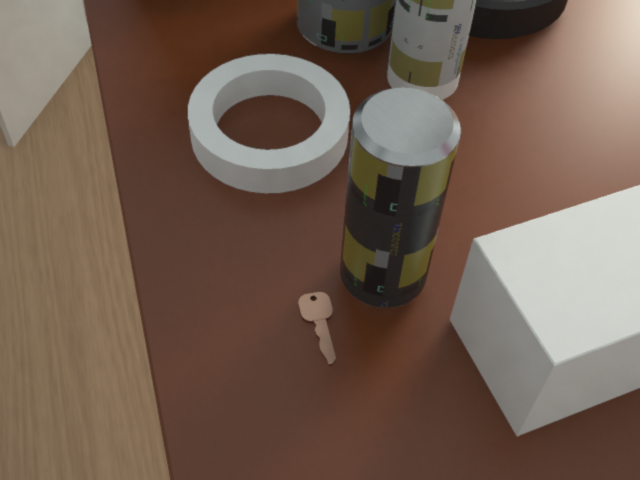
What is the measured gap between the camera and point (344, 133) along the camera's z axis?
557 millimetres

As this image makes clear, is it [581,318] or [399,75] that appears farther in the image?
[399,75]

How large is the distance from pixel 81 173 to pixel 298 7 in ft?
4.048

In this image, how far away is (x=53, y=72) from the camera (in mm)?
1869

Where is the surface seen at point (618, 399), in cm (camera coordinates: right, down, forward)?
(16.7, 8.9, 47.1)

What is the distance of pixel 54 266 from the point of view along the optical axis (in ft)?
5.320

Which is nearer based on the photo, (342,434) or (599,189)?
(342,434)

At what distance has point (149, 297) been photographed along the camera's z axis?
502 mm

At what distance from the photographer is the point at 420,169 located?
0.400 metres

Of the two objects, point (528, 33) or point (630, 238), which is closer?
point (630, 238)

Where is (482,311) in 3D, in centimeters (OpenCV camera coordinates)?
(8.7, 3.8, 45.0)

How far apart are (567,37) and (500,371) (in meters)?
0.322

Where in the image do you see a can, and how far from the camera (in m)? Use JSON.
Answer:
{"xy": [395, 193], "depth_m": 0.414}

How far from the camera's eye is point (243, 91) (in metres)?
0.598

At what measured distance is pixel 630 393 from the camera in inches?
18.66

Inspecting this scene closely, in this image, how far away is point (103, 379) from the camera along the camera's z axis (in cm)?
148.1

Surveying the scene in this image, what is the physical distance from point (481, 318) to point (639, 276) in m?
0.083

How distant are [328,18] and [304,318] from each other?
23.6cm
